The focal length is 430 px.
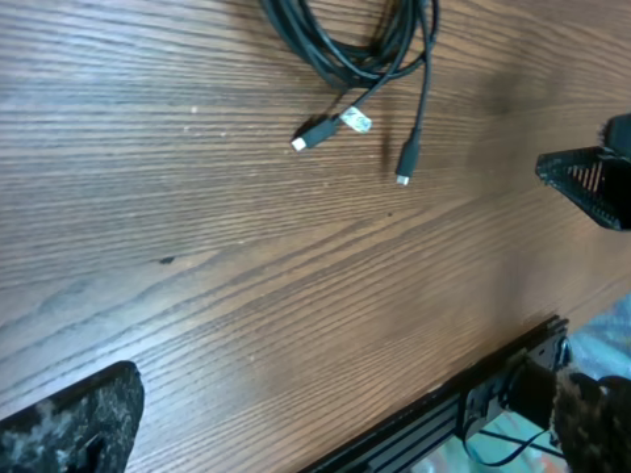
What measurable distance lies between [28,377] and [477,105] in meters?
0.360

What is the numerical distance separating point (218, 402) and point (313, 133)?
0.185m

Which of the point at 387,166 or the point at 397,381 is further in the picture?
the point at 397,381

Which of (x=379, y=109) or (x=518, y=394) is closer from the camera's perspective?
(x=379, y=109)

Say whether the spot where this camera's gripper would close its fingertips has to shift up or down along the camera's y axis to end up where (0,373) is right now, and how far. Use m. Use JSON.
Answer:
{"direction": "down", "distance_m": 0.030}

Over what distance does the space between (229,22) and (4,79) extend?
0.102 metres

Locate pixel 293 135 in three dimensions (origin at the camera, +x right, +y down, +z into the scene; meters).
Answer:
(-0.013, -0.061, 0.263)

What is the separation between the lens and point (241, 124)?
243mm

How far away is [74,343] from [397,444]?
11.83 inches

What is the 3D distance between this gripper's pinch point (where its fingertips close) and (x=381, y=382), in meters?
0.311

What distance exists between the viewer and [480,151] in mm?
377

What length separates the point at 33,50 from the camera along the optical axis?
18.4 cm

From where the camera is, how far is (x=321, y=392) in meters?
0.342

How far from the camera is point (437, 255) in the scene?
381 millimetres

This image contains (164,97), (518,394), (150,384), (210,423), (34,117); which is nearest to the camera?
(34,117)

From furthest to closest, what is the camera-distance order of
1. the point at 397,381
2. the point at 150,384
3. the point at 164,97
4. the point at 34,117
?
the point at 397,381, the point at 150,384, the point at 164,97, the point at 34,117

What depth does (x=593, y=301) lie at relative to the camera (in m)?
0.671

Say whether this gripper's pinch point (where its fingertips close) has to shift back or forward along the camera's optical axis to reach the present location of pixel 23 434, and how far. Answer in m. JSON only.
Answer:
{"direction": "back", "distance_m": 0.029}

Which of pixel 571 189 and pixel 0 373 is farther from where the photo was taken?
pixel 571 189

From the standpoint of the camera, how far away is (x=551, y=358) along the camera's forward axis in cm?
55.2

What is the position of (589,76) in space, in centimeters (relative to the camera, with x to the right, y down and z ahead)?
(31.4, -18.3, 45.9)

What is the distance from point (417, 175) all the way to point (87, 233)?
232mm

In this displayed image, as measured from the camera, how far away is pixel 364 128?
0.261 m

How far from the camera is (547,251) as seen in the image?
514 millimetres

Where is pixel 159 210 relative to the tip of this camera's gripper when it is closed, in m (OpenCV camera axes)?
(-0.088, -0.047, 0.136)

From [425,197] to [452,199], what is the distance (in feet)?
0.125

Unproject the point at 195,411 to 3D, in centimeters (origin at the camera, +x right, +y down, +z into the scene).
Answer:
(-7.6, 11.2, 27.8)
